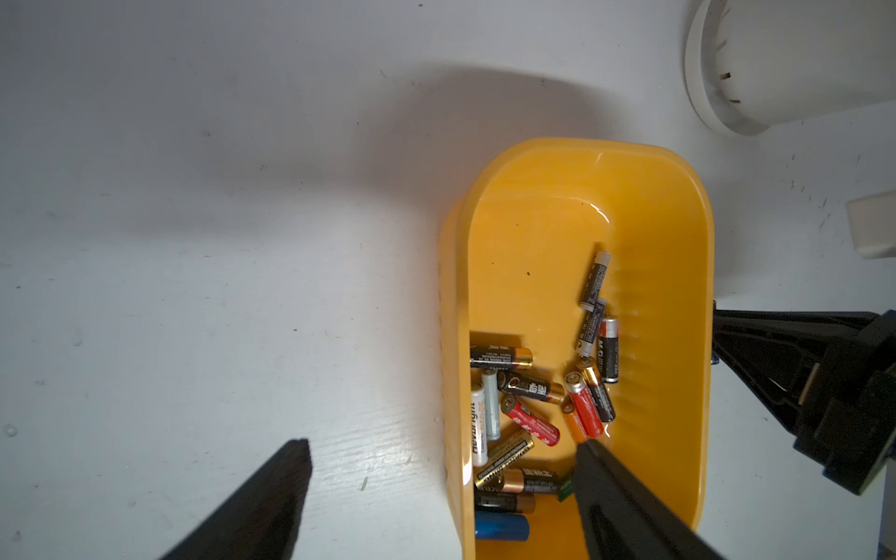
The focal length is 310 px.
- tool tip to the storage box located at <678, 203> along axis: 124 millimeters
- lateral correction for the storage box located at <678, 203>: right
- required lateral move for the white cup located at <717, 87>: right
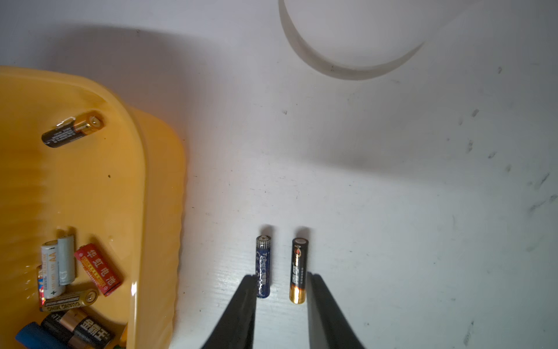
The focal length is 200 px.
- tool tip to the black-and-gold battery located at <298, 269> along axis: 49 millimeters
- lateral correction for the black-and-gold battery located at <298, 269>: right
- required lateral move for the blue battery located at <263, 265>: left
